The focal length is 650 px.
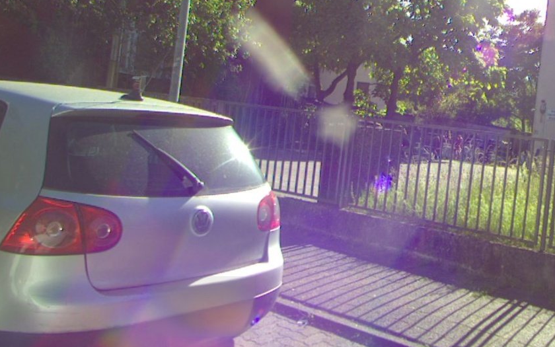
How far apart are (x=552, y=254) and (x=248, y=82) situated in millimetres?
21927

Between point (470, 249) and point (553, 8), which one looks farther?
point (553, 8)

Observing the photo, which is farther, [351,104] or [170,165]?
[351,104]

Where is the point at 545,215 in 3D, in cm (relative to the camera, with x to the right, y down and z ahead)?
(283, 45, 657)

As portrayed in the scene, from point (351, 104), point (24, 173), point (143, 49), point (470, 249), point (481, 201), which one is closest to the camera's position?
point (24, 173)

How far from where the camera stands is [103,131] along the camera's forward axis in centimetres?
332

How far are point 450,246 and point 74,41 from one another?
17.7 metres

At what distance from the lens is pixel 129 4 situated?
1972 centimetres

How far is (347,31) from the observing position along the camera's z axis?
2750cm

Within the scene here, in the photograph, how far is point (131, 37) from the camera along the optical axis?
2332 centimetres

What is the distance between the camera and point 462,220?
6.98m

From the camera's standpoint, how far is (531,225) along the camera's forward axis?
653 centimetres

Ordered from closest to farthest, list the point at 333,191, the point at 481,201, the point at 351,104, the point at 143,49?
the point at 481,201 → the point at 333,191 → the point at 143,49 → the point at 351,104

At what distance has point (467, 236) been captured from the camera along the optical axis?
6574 millimetres

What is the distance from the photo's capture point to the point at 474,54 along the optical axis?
1305 inches

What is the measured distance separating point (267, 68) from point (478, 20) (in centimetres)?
1070

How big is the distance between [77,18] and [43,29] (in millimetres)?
1251

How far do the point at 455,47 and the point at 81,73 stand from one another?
51.4ft

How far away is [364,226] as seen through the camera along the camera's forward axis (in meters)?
7.34

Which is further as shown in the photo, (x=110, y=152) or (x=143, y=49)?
(x=143, y=49)

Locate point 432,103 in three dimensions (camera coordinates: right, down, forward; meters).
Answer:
(8.66, -3.73, 35.55)

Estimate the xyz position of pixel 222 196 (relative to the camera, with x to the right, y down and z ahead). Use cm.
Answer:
(-26, 11, 352)

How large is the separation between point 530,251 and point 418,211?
1.48m
